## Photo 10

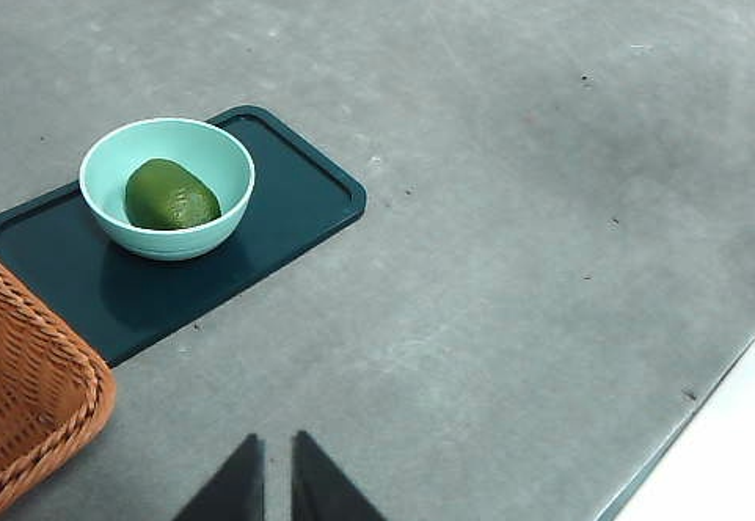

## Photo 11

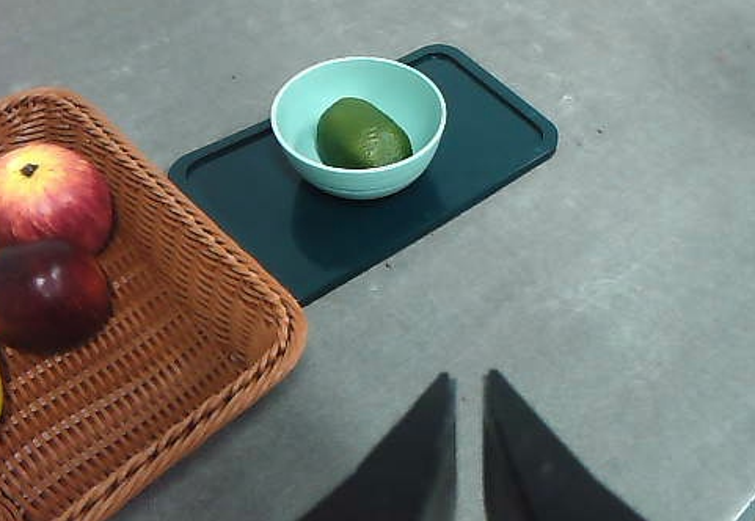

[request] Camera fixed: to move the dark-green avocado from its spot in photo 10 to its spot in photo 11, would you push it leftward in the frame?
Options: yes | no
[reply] no
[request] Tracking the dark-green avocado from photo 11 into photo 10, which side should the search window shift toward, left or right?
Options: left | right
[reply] left
